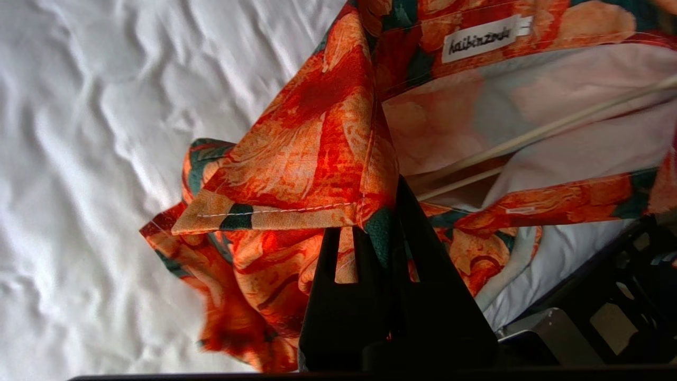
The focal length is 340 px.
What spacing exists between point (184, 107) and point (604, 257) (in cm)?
59.7

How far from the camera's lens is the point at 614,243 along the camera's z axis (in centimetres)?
51.1

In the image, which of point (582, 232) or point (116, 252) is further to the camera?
point (582, 232)

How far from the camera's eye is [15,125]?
0.32 metres

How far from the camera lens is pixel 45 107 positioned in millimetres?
325

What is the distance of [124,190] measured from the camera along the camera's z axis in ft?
1.11

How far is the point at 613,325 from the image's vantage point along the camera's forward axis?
468 mm

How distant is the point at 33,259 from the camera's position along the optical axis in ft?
1.03

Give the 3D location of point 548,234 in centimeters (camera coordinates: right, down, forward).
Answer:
(28.7, 5.5, 47.1)

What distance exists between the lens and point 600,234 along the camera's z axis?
50.1 centimetres

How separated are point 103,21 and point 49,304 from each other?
279mm

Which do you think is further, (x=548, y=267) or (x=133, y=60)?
(x=548, y=267)

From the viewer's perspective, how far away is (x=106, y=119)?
0.34 metres

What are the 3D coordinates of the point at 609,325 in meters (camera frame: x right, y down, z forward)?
(0.370, 0.181, 0.466)

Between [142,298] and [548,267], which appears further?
[548,267]

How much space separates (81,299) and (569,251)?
59.7 cm

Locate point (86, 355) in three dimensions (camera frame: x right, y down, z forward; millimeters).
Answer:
(-239, 152, 319)

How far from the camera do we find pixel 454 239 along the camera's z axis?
42.8 cm

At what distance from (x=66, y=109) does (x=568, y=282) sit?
2.144ft

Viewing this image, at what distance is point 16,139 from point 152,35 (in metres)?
0.16

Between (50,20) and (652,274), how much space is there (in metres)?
0.78
